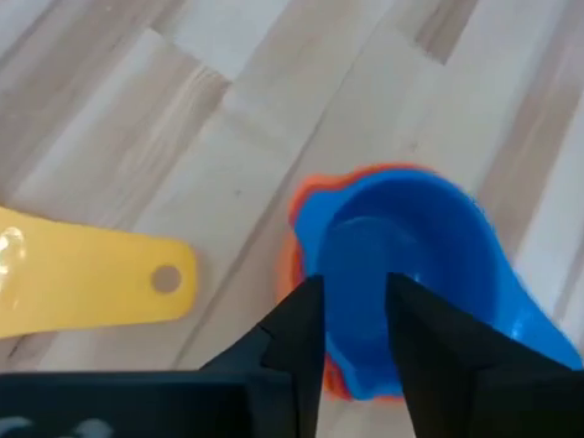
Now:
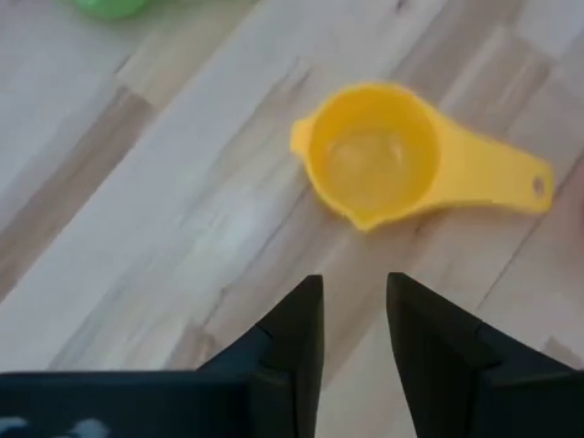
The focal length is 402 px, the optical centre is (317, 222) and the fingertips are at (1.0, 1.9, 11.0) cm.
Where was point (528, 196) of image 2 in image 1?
[145, 295]
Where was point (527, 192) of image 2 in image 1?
[142, 290]
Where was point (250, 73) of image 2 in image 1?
out of view
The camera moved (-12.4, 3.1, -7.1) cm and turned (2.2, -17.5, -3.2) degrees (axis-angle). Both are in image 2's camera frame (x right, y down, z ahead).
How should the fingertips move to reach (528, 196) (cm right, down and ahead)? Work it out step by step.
Match in image 1: (145, 295)
Lens distortion: small
With the camera's turn undone = (145, 295) rotated by (-2.2, 17.5, 3.2) degrees = (273, 299)
Disparity in x = 273 - 528 = -255 px
Pixels from centre = 273 - 317 = -44 px
Depth = (focal length * move right - pixels from centre * move ahead) / disparity = (402 * (-12.4) - (-44) * (-7.1)) / (-255) = (-4984.8 - 312.4) / (-255) = -5297.2 / (-255) = 20.8 cm
Right of the camera = (x - centre x) * depth / focal length = (528 - 317) * 20.8 / 402 = 10.9 cm
Down from the camera = (y - centre y) * depth / focal length = (196 - 222) * 20.8 / 402 = -1.3 cm
From the fingertips = (right, down, depth) - fingertips = (10.9, -1.3, 20.8) - (1.0, 1.9, 11.0) = (9.9, -3.2, 9.8) cm
Would the fingertips close on that exact spot? no
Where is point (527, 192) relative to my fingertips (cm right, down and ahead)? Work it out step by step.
Match in image 1: (142, 290)
Lens distortion: small
With the camera's turn undone = (142, 290) rotated by (-2.2, 17.5, 3.2) degrees = (270, 294)
Disparity in x = 270 - 527 = -257 px
Pixels from centre = 270 - 317 = -47 px
Depth = (focal length * move right - pixels from centre * move ahead) / disparity = (402 * (-12.4) - (-47) * (-7.1)) / (-257) = (-4984.8 - 333.7) / (-257) = -5318.5 / (-257) = 20.7 cm
Right of the camera = (x - centre x) * depth / focal length = (527 - 317) * 20.7 / 402 = 10.8 cm
Down from the camera = (y - centre y) * depth / focal length = (192 - 222) * 20.7 / 402 = -1.5 cm
From the fingertips = (right, down, depth) - fingertips = (10.8, -1.5, 20.7) - (1.0, 1.9, 11.0) = (9.8, -3.4, 9.7) cm
Would the fingertips close on that exact spot? no
